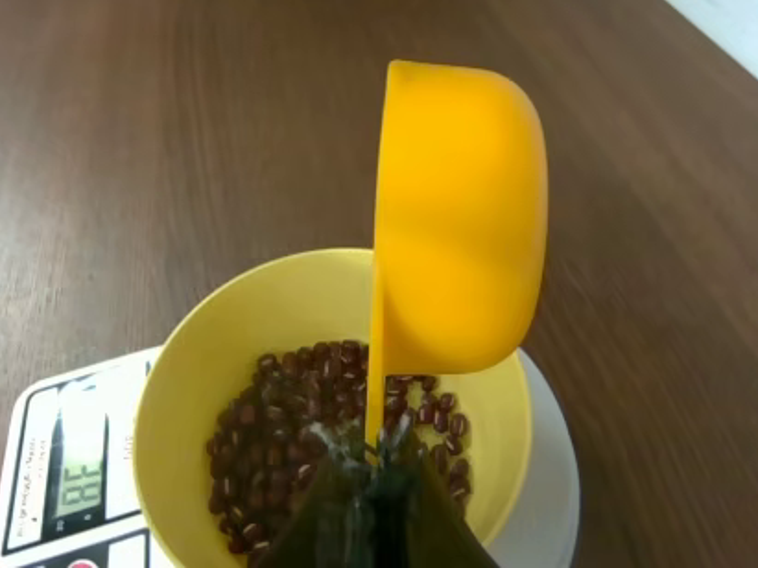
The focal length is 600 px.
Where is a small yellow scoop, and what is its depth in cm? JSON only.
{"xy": [461, 153], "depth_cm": 9.9}
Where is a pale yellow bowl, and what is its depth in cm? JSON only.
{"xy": [294, 303], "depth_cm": 22.6}
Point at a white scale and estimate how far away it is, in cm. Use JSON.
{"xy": [69, 520], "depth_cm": 22.3}
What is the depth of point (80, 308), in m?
0.312
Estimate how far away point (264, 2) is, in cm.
53.3
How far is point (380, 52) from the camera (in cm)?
47.4
